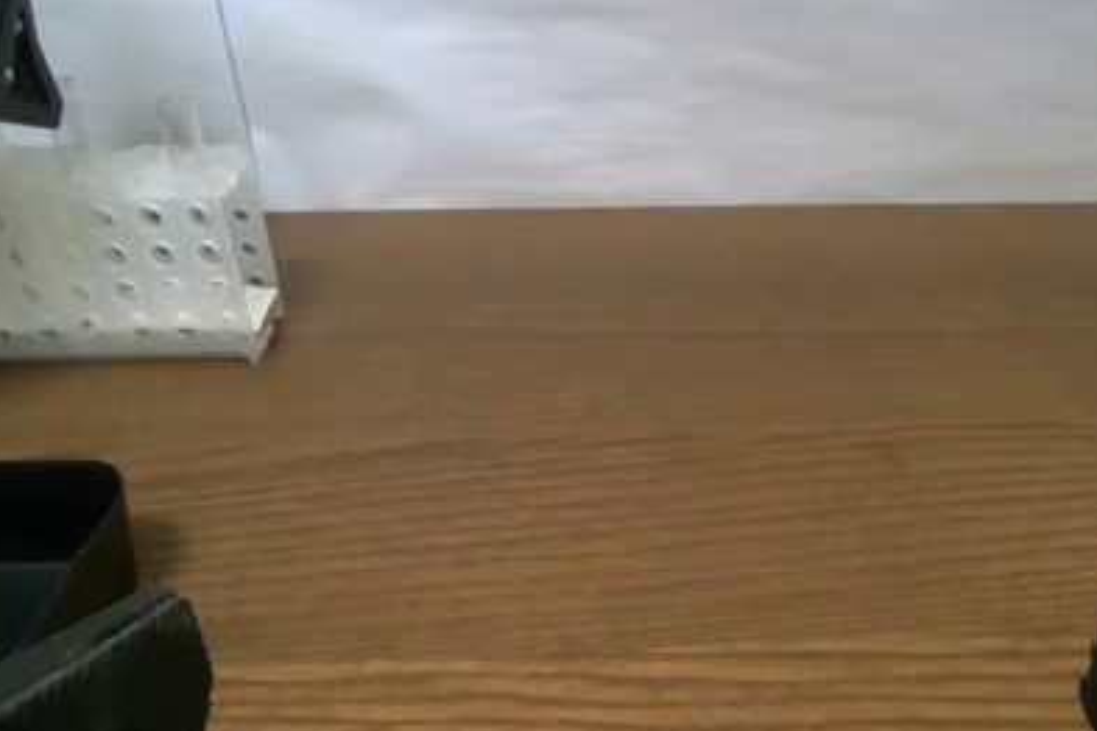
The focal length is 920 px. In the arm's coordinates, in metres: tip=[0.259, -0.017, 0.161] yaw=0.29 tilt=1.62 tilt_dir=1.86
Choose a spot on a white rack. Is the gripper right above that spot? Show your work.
White rack: pixel (29, 252)
Where the gripper would land: below the image
Error right in the image ≈ -0.306 m
Error up in the image ≈ 0.300 m
Image right, in the arm's axes = (cos(yaw), sin(yaw)) = (cos(0.29), sin(0.29)) = (0.958, 0.286)
Image up, in the arm's axes = (-sin(yaw), cos(yaw)) = (-0.286, 0.958)
Move = error right × image right + error up × image up = -0.306 × (0.958, 0.286) + 0.300 × (-0.286, 0.958) = (-0.379, 0.200) m
Target = tip + move = (0.259, -0.017) + (-0.379, 0.200) = (-0.120, 0.183) m
Distance to move = √((-0.379)² + 0.200²) = 0.429 m
Lined up (within 0.02 m)? 0.429 ≥ 0.02, so no
